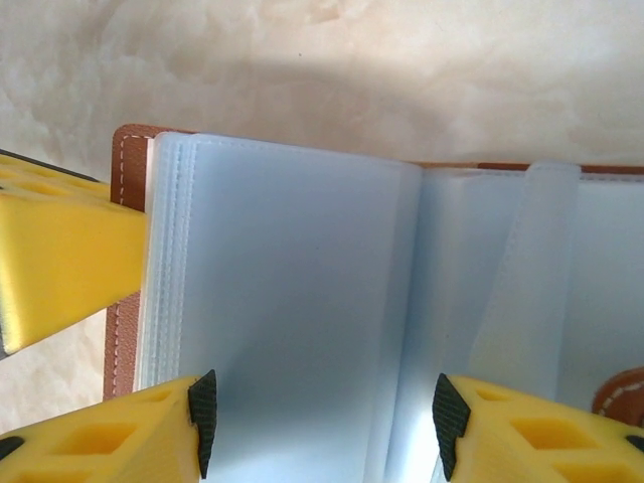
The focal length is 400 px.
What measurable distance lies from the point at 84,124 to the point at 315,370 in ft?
0.639

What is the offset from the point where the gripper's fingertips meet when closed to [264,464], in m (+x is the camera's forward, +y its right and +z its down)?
(0.004, -0.015, 0.019)

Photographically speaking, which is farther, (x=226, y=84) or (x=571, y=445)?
(x=226, y=84)

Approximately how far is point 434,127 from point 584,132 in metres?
0.037

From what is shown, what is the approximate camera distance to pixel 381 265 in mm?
100

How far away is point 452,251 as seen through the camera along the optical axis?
95 millimetres

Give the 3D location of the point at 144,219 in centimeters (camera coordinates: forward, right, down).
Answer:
(10.0, -4.5, -0.7)

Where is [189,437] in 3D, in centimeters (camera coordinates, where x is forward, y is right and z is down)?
(7.9, -2.7, 3.9)

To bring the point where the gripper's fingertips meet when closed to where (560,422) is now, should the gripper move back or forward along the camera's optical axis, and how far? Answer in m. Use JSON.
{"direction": "back", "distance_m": 0.025}

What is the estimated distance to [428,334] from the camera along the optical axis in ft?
0.329

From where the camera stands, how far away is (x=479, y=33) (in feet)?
0.352

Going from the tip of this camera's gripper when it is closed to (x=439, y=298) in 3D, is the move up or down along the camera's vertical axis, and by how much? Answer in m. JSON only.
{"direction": "up", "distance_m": 0.022}

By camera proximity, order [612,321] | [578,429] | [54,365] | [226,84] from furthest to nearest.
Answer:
[54,365], [226,84], [612,321], [578,429]

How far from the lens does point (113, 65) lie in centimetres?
19.6

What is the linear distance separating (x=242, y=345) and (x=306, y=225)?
32 millimetres

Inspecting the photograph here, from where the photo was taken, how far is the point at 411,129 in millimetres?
117

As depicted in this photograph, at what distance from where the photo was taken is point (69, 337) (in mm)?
218

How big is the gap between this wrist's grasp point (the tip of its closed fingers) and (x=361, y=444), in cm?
2.2

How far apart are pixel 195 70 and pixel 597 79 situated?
143 millimetres

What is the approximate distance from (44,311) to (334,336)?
0.215 feet

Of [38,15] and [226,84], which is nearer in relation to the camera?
[226,84]

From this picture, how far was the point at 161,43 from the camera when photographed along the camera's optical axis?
177 millimetres

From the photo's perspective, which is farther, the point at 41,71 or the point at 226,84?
the point at 41,71

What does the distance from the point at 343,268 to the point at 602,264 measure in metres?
0.058

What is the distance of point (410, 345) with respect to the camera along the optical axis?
105 mm

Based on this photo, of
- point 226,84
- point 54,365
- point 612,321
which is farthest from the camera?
point 54,365

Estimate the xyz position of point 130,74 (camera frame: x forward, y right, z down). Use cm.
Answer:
(18.9, -9.2, -8.2)
